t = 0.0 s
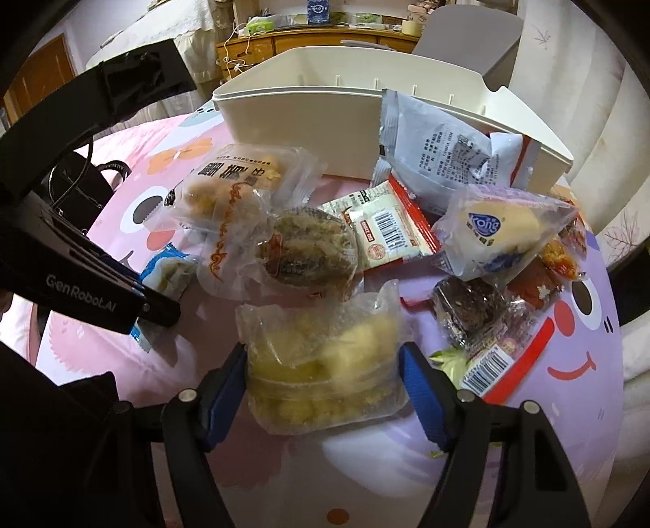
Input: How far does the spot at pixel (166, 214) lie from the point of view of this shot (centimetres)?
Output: The depth is 15.6 centimetres.
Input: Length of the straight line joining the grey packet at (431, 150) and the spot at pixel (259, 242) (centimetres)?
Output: I get 11.6 centimetres.
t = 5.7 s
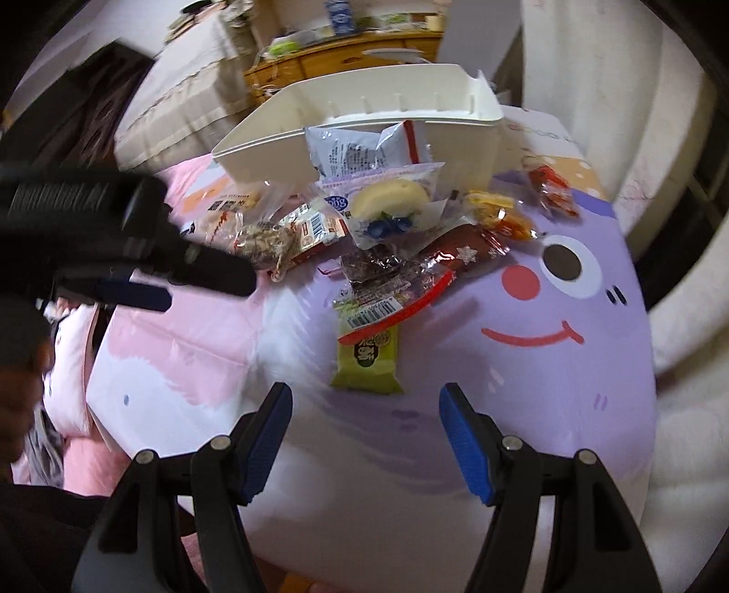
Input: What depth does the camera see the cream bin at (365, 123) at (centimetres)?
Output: It's roughly 19.8 centimetres from the lens.
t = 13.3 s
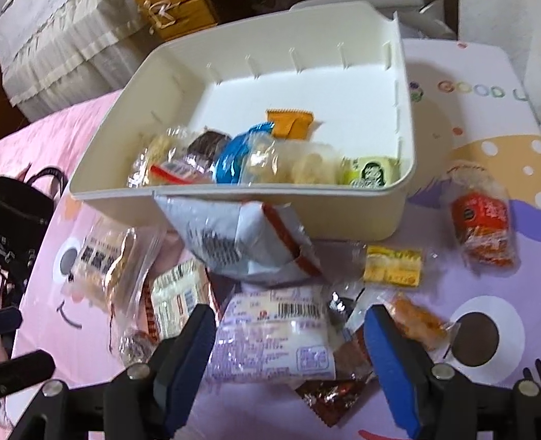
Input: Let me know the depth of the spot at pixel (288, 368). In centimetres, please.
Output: Around 17.1 centimetres.
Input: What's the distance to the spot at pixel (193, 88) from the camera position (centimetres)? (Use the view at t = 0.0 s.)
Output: It's roughly 93.0 centimetres from the lens.
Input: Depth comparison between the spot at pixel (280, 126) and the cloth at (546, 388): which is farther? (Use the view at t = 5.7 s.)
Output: It would be the spot at pixel (280, 126).
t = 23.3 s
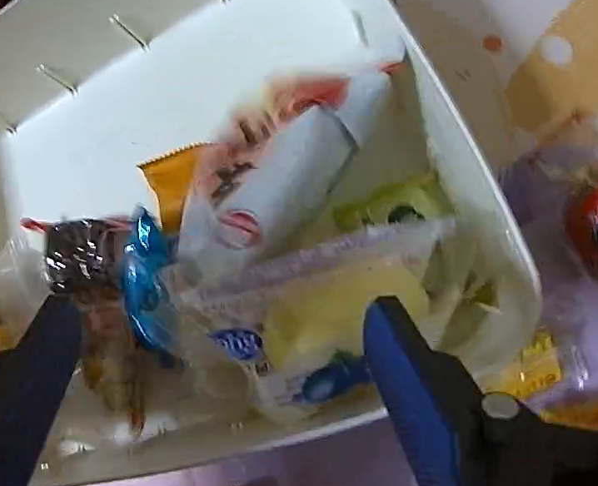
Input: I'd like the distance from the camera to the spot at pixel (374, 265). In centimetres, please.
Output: It's about 16.2 centimetres away.
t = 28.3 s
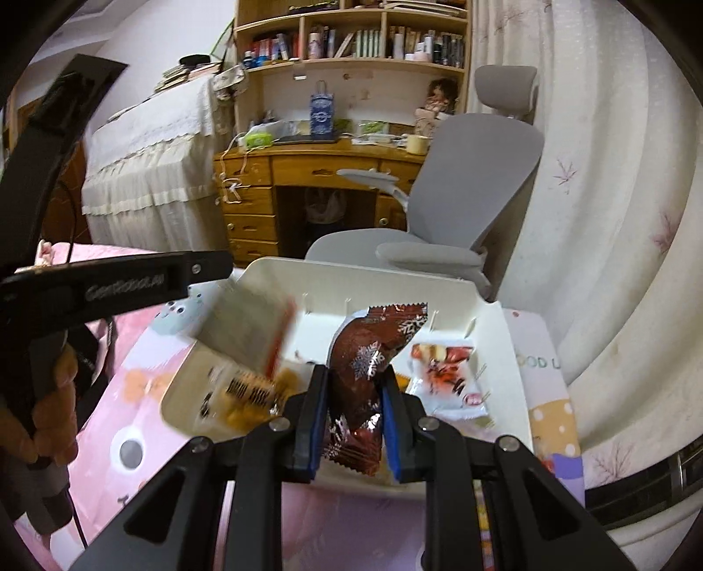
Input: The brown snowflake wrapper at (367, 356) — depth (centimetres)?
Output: Close to 10.6 centimetres.
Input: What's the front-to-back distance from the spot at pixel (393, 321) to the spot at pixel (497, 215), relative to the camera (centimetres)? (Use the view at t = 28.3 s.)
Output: Something like 42.4 centimetres.
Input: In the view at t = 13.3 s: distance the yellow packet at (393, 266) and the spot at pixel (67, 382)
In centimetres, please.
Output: The distance is about 37.4 centimetres.
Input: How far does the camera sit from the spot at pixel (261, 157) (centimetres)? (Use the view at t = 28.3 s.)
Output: Maybe 106.2 centimetres.
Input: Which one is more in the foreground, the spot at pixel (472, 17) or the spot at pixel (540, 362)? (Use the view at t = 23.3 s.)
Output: The closer one is the spot at pixel (540, 362).
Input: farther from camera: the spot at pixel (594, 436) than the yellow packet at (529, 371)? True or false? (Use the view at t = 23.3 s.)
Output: false
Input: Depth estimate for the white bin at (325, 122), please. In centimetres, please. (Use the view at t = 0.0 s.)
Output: I'd estimate 15.7 centimetres.
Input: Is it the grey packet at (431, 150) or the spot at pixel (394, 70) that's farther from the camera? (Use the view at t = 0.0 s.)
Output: Probably the spot at pixel (394, 70).
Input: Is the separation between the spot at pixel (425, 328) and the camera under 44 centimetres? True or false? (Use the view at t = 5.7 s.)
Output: true
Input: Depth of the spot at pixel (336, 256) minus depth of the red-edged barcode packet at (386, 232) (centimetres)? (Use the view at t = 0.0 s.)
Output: About -2.5 centimetres.
